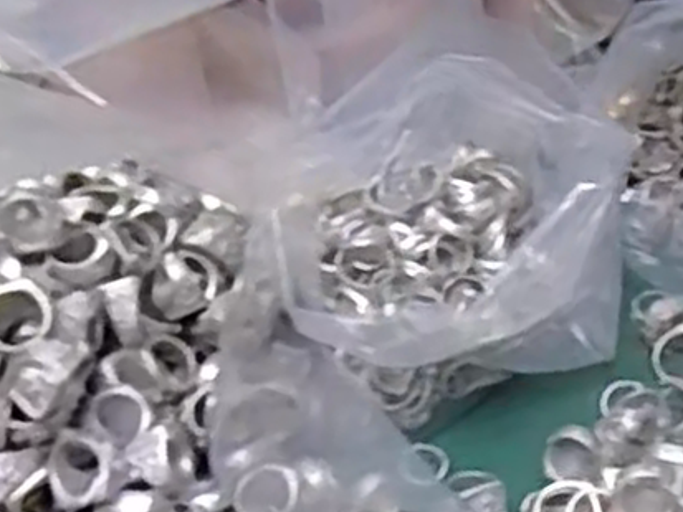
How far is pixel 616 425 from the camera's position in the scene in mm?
488

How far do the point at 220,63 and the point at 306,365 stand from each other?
0.194 meters

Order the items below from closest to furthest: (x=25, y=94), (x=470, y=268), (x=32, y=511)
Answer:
(x=32, y=511)
(x=470, y=268)
(x=25, y=94)

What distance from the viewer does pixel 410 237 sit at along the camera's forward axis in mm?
505

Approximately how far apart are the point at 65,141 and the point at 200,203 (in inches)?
3.09

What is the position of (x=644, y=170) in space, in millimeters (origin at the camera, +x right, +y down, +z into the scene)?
(156, -44, 612)

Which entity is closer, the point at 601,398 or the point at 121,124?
the point at 601,398

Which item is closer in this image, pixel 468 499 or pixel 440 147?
pixel 468 499

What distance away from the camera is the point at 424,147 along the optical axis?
54.3cm

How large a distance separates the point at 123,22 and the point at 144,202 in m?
0.112

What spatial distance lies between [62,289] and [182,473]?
0.281 ft

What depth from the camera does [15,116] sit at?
56.8 cm

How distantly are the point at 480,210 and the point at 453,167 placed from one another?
32mm

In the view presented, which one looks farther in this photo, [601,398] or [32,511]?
[601,398]

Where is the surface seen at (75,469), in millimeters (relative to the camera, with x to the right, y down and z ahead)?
(-94, 76, 441)

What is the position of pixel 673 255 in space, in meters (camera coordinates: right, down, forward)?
(0.166, 0.000, 0.590)

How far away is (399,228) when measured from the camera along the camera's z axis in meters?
0.506

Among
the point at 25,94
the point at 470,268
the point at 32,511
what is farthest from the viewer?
the point at 25,94

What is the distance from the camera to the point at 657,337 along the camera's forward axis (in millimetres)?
548

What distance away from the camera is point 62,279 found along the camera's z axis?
47.7 cm

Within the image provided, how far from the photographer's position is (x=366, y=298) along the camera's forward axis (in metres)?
0.500

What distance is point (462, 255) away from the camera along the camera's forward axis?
510 mm

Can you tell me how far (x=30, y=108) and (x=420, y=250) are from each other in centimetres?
19.9
